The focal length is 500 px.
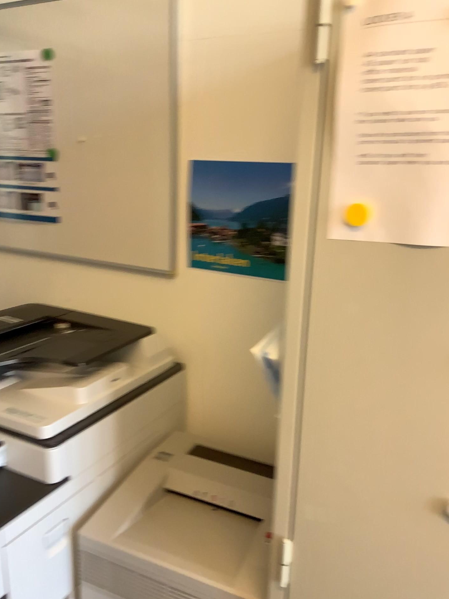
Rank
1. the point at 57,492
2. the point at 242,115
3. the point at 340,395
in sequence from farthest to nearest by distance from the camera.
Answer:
the point at 242,115
the point at 57,492
the point at 340,395

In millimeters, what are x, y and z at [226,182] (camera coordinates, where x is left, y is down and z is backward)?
(-4, -304, -1303)

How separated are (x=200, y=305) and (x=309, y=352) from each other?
0.73m

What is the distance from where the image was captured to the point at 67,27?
56.1 inches

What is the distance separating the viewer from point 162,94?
1328 mm

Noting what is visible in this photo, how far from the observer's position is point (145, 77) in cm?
134

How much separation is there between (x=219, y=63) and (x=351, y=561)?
1111 millimetres

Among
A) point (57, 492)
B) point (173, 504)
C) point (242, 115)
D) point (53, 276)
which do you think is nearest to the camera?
point (57, 492)

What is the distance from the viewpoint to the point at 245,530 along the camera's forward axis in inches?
43.2

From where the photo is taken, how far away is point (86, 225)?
1.56 meters

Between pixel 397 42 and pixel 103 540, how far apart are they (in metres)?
1.03

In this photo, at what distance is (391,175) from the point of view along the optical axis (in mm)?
627

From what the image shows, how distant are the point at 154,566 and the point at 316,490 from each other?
431mm

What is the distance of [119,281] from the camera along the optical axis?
1551 millimetres

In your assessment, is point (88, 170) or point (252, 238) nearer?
point (252, 238)

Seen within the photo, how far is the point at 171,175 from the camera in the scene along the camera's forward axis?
1367 mm

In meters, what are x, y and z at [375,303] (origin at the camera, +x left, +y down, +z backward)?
(-0.20, 0.00, -0.68)

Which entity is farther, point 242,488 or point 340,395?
point 242,488

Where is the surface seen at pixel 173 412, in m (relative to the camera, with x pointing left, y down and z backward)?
(0.14, 0.31, -1.41)

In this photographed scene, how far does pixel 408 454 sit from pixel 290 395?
181 millimetres

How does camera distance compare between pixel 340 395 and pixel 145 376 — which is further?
pixel 145 376

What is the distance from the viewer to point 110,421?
1159mm

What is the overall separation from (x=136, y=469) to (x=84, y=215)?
777 mm
